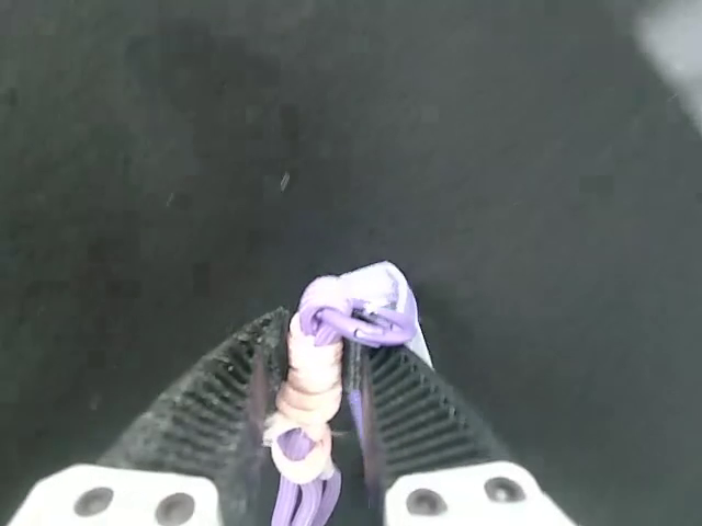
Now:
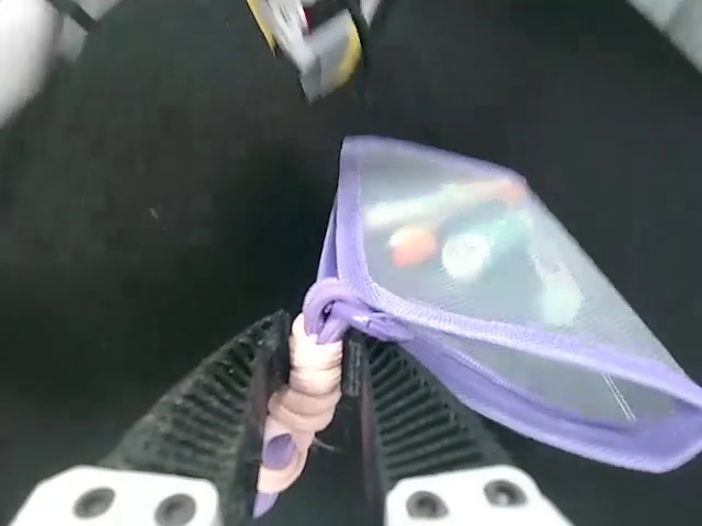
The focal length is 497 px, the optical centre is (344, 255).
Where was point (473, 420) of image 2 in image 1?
on the gripper
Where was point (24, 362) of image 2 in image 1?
out of view
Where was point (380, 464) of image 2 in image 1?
on the gripper
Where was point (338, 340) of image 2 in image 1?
moved
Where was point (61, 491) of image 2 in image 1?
on the gripper
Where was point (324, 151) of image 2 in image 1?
hidden
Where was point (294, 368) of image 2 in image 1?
moved
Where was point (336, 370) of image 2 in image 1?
moved
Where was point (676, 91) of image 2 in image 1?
out of view
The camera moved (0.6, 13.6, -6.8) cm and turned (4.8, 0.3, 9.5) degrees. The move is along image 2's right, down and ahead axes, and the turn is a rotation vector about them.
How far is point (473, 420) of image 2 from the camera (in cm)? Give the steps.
Match in image 1: it moves with the camera, so can't triangulate
Estimated depth ≈ 9.3 cm
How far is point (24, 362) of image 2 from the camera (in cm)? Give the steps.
Match in image 1: out of view, so can't triangulate
Estimated depth ≈ 28.4 cm
